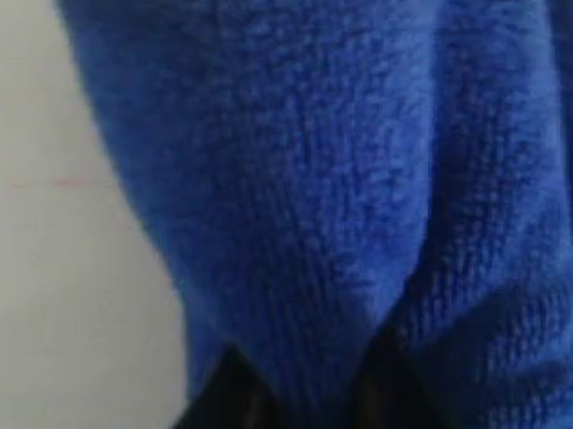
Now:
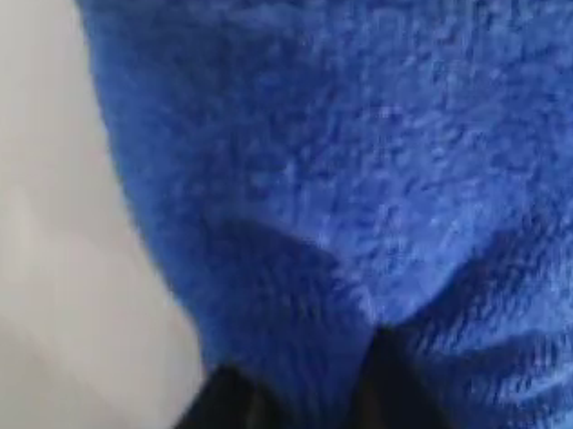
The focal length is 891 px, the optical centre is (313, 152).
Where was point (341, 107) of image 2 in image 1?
moved
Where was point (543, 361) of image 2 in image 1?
moved
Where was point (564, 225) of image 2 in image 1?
moved
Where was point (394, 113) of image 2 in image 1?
moved
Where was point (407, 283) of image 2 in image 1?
moved
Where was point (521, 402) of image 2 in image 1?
moved
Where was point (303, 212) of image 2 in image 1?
moved
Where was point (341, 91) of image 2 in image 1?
moved
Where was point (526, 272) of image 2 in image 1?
moved
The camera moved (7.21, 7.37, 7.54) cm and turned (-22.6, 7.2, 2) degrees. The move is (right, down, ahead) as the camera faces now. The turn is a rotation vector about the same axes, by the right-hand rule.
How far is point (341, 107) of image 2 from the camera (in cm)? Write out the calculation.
Same point in image 1: it moved, so can't triangulate
Estimated depth ≈ 10.0 cm
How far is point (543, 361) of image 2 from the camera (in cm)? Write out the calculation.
Same point in image 1: it moved, so can't triangulate
Estimated depth ≈ 12.1 cm
